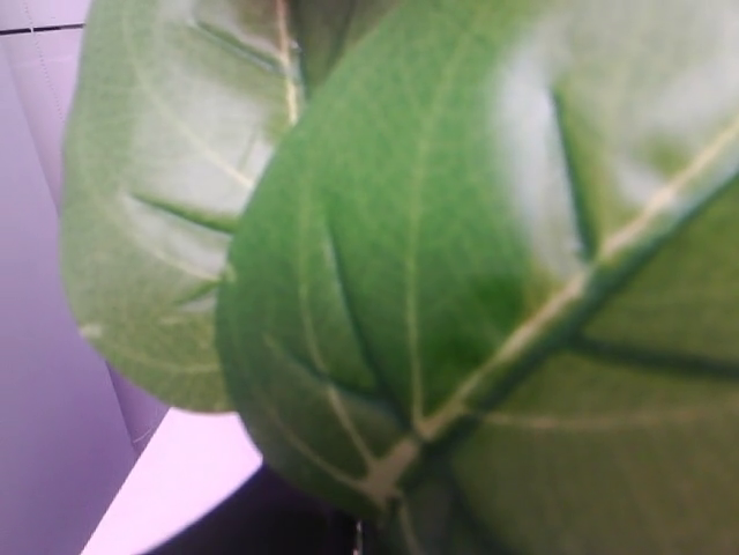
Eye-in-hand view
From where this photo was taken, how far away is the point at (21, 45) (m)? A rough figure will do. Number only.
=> 0.79
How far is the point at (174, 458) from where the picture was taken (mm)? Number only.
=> 526
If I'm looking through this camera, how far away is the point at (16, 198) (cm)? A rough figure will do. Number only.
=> 76
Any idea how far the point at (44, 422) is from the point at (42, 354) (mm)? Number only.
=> 91
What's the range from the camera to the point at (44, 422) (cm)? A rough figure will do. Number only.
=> 77
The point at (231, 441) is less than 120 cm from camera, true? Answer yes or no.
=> yes
